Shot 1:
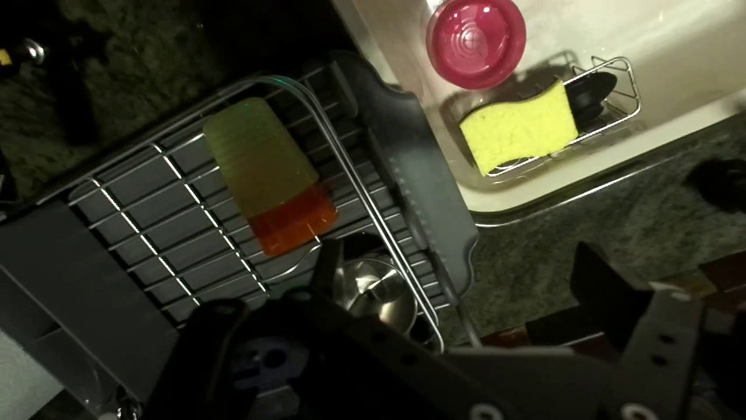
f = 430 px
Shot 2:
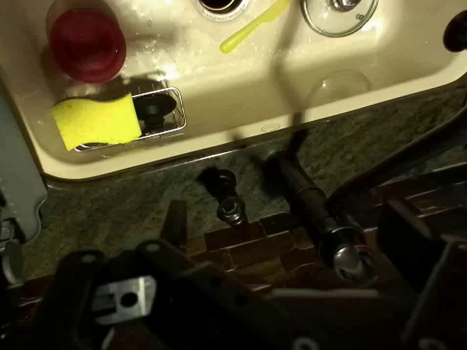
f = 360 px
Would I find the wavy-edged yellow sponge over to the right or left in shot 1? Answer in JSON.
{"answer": "right"}
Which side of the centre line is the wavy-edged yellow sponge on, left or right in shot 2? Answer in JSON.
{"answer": "left"}
